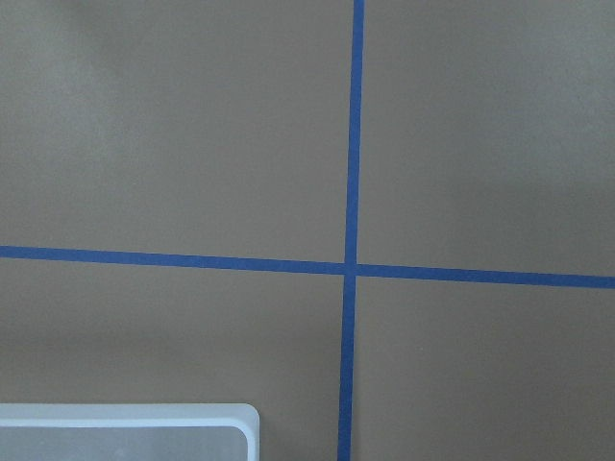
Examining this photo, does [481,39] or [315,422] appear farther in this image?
[481,39]

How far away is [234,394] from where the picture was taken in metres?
0.352

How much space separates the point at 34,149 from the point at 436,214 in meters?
0.353

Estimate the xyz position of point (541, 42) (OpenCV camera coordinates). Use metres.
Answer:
(0.214, -0.175, 0.409)

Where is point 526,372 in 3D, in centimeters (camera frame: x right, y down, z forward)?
(17.4, 11.1, 35.6)

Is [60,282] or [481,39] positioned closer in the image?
[60,282]

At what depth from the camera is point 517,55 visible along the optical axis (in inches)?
15.99

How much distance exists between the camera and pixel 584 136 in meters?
0.392

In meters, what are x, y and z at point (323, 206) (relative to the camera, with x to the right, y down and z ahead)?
(0.013, -0.023, 0.380)

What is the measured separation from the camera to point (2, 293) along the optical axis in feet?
1.201

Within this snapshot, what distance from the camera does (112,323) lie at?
1.188 feet

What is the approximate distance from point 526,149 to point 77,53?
41.1cm

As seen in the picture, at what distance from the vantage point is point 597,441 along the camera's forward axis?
1.135 feet

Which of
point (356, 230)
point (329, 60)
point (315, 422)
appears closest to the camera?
point (315, 422)

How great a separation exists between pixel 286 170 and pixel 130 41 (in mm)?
190

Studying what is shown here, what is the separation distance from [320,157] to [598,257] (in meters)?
0.248

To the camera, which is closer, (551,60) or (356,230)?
(356,230)

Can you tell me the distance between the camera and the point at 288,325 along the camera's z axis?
362 millimetres

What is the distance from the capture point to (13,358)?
357mm

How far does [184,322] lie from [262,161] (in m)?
0.150

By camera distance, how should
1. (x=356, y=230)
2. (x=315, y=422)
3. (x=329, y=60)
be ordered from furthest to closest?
(x=329, y=60) → (x=356, y=230) → (x=315, y=422)

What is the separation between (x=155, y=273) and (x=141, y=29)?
22.6 cm

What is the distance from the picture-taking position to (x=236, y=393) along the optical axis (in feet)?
1.156
